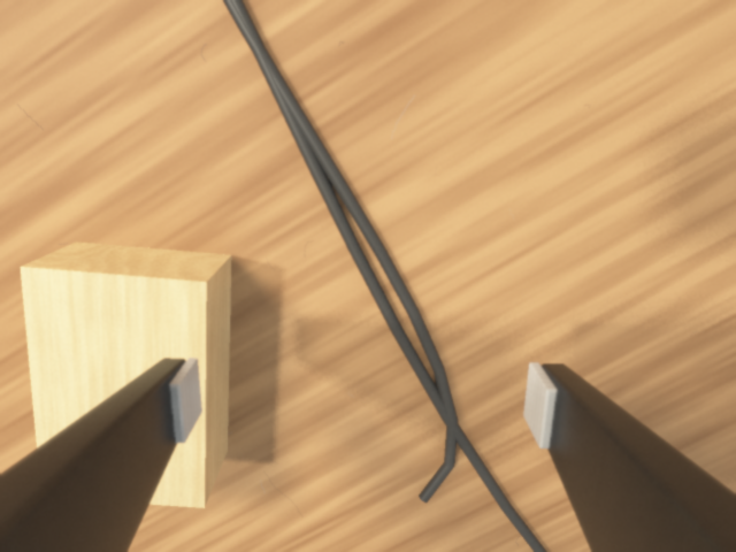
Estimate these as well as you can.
quick check: the surface at (269, 461) or the surface at (178, 166) closer to cam? Answer in a sentence.
Comparing the surface at (269, 461) and the surface at (178, 166), the smaller distance from the camera belongs to the surface at (178, 166).
What depth would a depth sensor at the camera report for the block at (123, 332) in millimeters? Answer in a sentence.
The camera is separated from the block at (123, 332) by 149 mm.
Please tell me the depth of the surface at (112, 29) as seen from the camera. Answer in millimeters. Tell me briefly.
The camera depth at the surface at (112, 29) is 154 mm.
From where this photo was taken, how far away is the surface at (37, 340) in millimeters? Answer in a sentence.
The distance from the camera to the surface at (37, 340) is 149 mm.
What's the camera's distance to the surface at (598, 347) in millimeters? Answer in a sentence.
Seen from the camera, the surface at (598, 347) lies at a depth of 184 mm.
Estimate the distance between the camera and the surface at (669, 41). Answer in millimeters. Answer in a sentence.
Measured from the camera, the surface at (669, 41) is 157 mm away.
How far does the camera sit from the surface at (388, 228) in millimeters? Answer in a sentence.
By my estimate, the surface at (388, 228) is 171 mm from the camera.
